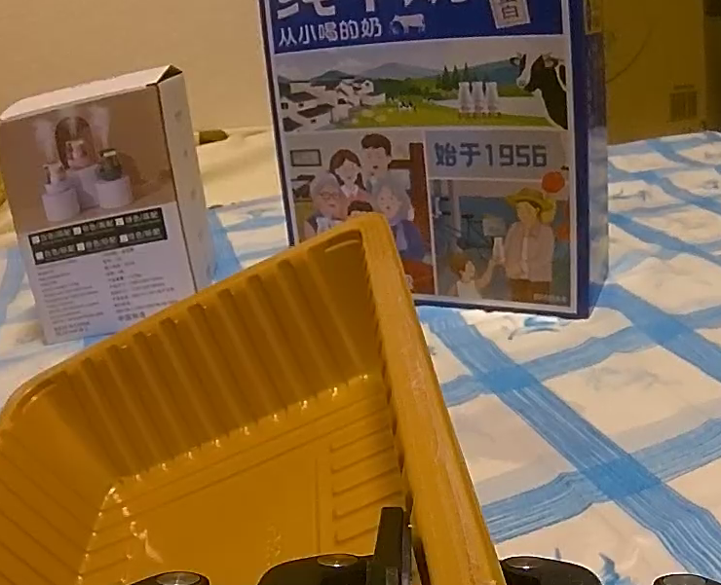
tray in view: yes
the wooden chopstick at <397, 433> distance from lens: no wooden chopstick in this image
